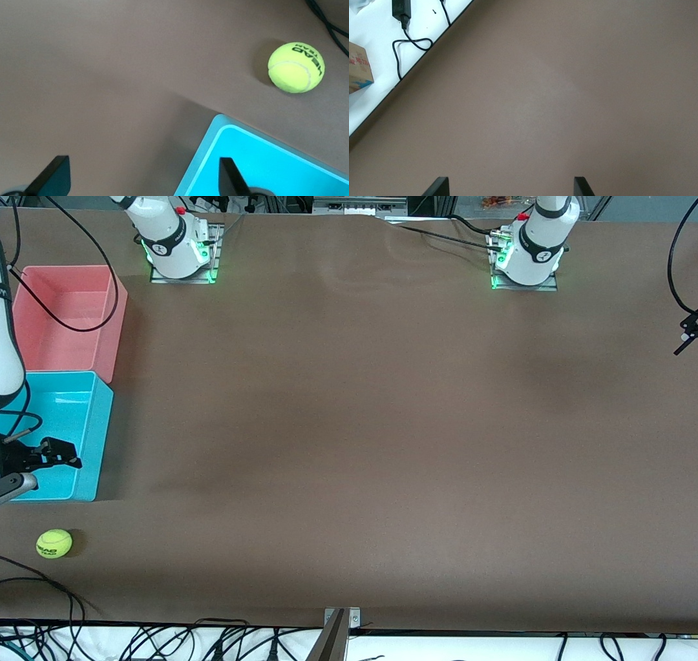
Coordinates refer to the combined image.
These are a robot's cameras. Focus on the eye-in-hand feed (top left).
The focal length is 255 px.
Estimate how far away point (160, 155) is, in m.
0.388
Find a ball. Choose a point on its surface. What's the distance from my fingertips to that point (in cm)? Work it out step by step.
Where the fingertips would meet: at (147, 163), depth: about 16.4 cm
Ball: at (295, 66), depth: about 30.9 cm
Forward = object depth - fingertip depth = 30.9 - 16.4 = 14.5 cm
Right of the fingertips: about 17.2 cm
Down from the fingertips: about -6.5 cm
Straight-line distance = sqrt(forward^2 + right^2 + down^2) = sqrt(14.5^2 + 17.2^2 + (-6.5)^2) = 23.4 cm
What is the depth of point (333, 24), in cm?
35.6
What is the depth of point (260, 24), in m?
0.365
